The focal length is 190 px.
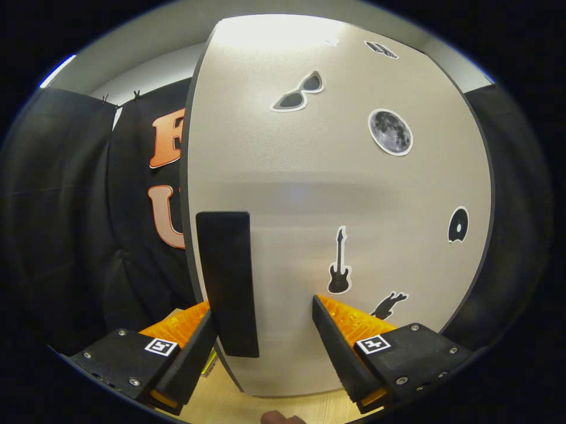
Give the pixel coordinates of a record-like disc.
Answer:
[457, 225]

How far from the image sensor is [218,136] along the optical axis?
124 mm

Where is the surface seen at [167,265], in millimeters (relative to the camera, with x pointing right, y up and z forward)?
(-480, -256, 671)

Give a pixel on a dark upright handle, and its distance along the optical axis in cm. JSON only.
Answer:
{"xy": [228, 282], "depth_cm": 10.0}

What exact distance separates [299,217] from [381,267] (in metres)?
0.084

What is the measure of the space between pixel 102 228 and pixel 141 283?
0.349 m

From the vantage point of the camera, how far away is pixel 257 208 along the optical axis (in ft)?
0.426

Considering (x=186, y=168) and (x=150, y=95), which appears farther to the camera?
(x=150, y=95)

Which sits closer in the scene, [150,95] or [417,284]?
[417,284]

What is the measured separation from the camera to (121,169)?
2.139ft

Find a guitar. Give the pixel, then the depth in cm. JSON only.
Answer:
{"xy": [339, 262], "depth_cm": 13.5}

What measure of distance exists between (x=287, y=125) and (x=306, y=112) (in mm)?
20

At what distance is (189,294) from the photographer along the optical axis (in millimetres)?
676

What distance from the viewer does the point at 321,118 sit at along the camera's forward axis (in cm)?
12.3

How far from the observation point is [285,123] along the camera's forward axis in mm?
124

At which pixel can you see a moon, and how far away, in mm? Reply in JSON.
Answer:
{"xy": [390, 132], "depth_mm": 123}

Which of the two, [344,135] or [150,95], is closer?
[344,135]

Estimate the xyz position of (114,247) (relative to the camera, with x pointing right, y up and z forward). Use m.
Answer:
(-0.762, -0.175, 0.615)

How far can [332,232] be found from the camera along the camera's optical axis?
0.434 ft

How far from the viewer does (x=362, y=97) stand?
120 mm

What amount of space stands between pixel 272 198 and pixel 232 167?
0.122 feet
